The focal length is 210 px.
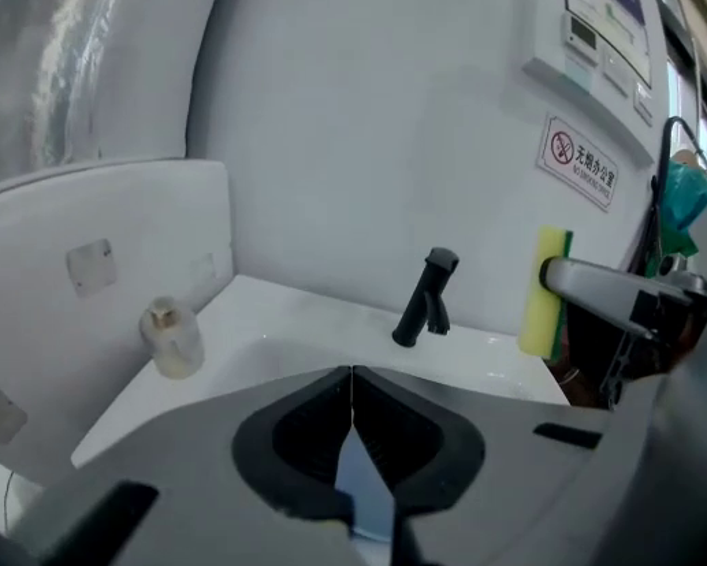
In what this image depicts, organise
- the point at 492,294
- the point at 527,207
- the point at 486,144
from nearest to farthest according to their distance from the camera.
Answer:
the point at 486,144 < the point at 527,207 < the point at 492,294

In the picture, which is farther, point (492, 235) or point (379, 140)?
point (492, 235)

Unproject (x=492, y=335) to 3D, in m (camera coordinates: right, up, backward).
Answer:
(0.312, -0.122, -0.411)

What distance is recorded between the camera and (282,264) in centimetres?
41.6

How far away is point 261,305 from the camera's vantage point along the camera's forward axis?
35.5 centimetres

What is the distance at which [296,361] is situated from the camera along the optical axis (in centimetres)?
32.7

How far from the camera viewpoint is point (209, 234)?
0.313 meters

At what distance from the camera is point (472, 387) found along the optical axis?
0.334 meters

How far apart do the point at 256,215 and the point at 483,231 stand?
1.448 ft

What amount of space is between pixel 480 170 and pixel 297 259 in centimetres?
38.5

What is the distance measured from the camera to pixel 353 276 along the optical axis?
41.8 centimetres

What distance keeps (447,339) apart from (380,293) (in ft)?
0.538

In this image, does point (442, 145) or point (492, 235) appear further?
point (492, 235)

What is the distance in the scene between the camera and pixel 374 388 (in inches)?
3.52

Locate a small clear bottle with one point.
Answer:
(171, 339)

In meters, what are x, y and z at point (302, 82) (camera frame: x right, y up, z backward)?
(-0.086, 0.342, -0.255)

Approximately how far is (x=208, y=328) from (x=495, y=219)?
1.749ft

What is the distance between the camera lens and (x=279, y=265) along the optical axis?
1.373 feet
